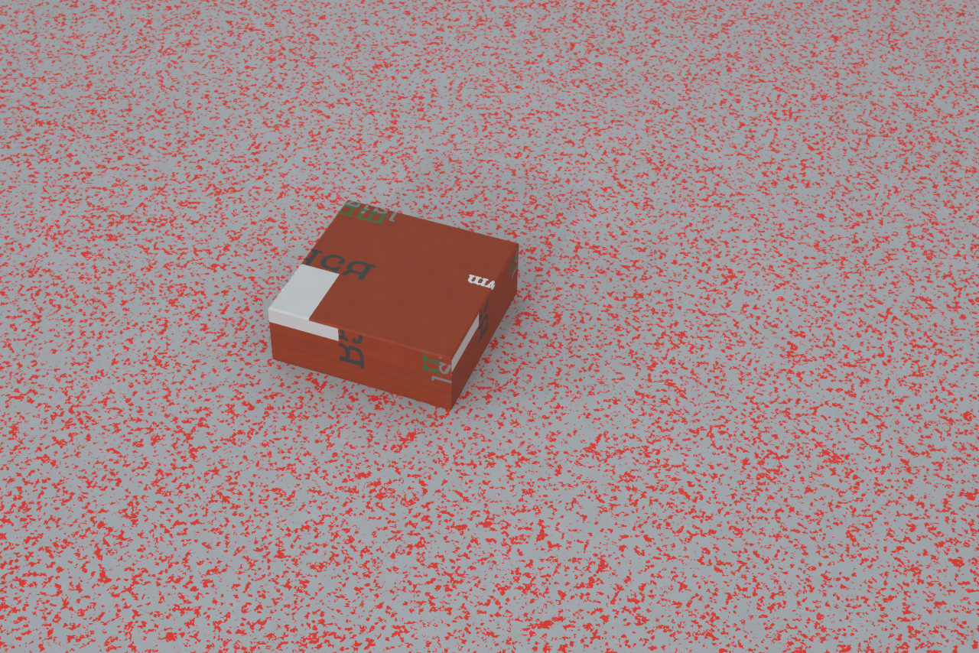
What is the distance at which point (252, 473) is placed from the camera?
60.4cm

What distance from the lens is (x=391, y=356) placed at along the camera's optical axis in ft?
2.043

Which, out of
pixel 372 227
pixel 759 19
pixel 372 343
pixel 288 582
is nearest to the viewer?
pixel 288 582

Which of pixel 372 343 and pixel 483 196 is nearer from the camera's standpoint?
pixel 372 343

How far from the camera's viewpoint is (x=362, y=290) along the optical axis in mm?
640

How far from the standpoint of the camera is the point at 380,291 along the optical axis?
639 mm

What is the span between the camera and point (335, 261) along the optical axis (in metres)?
0.653

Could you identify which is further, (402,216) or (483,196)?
(483,196)

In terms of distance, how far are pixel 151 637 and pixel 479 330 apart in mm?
179

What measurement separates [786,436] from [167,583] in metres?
0.243

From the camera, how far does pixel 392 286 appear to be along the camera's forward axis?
2.105 ft

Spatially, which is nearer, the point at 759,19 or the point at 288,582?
the point at 288,582

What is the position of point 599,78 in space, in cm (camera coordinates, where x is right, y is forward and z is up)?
(5.6, 80.8, 12.6)

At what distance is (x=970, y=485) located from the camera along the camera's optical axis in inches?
23.94

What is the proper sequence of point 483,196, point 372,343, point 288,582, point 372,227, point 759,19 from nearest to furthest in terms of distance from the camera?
1. point 288,582
2. point 372,343
3. point 372,227
4. point 483,196
5. point 759,19

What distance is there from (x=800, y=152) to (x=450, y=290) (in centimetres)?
21.7

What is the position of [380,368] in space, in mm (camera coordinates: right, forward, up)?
(-43, 630, -17)

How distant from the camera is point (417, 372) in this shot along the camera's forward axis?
0.623 m

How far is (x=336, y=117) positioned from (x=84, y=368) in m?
0.200

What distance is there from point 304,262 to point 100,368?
9.3 cm

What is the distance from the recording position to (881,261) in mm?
706

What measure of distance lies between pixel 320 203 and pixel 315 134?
54mm

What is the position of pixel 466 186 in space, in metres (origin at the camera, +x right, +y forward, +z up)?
(-0.010, 0.739, 0.065)
